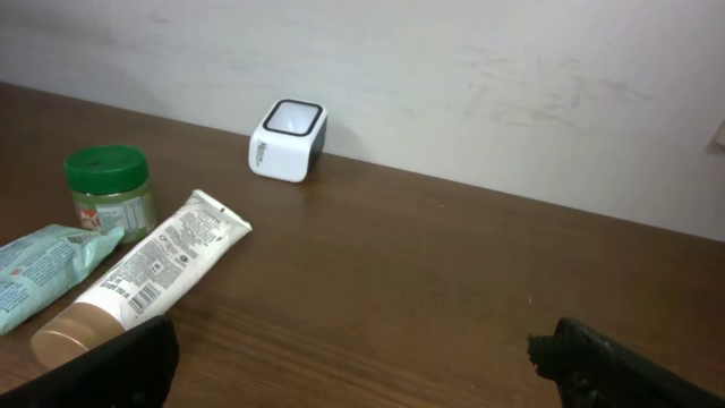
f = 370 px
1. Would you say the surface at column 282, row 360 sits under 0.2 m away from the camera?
no
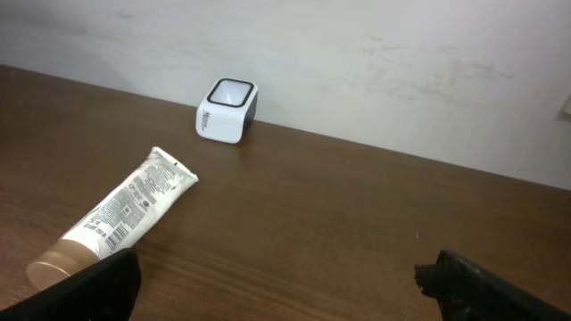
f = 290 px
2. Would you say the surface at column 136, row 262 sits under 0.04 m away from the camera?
no
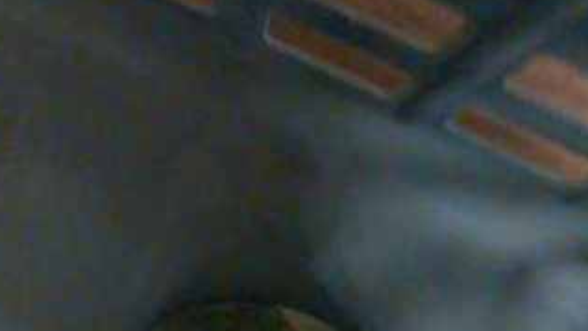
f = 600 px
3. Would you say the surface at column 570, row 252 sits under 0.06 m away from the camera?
no
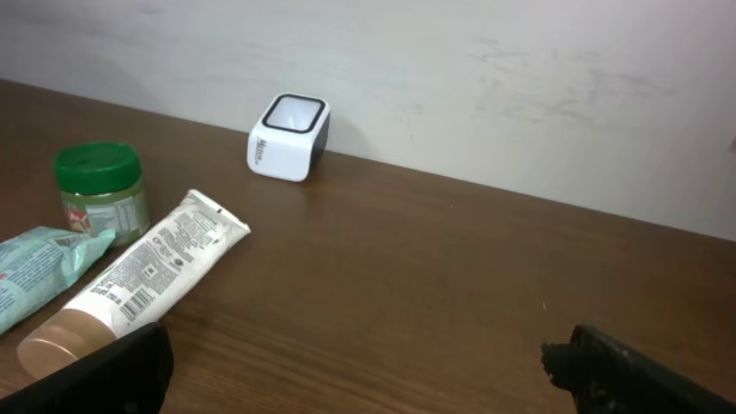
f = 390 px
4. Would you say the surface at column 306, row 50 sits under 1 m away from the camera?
yes
